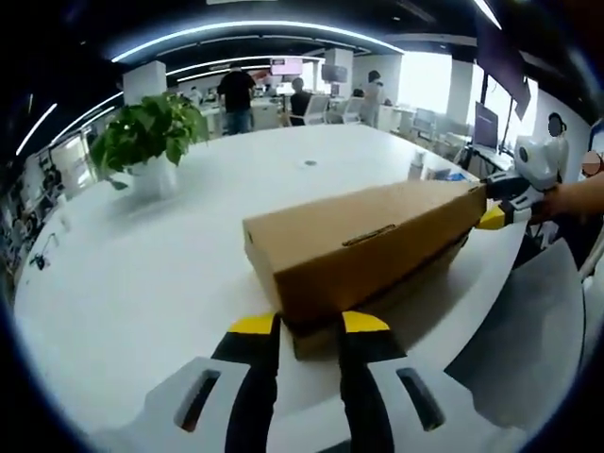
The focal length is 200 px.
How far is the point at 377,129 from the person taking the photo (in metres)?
1.127

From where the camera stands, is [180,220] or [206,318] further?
[180,220]

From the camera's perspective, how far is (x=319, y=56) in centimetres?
483.6

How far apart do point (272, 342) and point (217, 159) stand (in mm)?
729

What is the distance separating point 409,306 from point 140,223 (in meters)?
0.585

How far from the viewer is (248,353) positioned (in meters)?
0.068

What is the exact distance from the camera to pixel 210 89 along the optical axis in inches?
188.12

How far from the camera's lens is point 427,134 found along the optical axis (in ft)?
12.234

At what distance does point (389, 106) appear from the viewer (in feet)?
12.756

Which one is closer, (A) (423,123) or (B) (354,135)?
(B) (354,135)

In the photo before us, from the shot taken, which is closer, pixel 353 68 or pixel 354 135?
pixel 354 135

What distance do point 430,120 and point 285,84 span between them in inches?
130.47

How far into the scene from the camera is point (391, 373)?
0.170ft

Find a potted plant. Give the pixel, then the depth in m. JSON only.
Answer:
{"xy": [146, 142], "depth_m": 0.321}

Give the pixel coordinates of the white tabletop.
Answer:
(142, 283)

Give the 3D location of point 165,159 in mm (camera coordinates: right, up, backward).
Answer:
(-387, 176, -413)

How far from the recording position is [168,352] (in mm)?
165

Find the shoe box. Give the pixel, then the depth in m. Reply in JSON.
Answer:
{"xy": [368, 247], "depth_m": 0.103}

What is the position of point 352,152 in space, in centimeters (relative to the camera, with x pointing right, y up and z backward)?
(16.4, 27.4, -71.0)

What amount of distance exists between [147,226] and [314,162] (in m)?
0.514
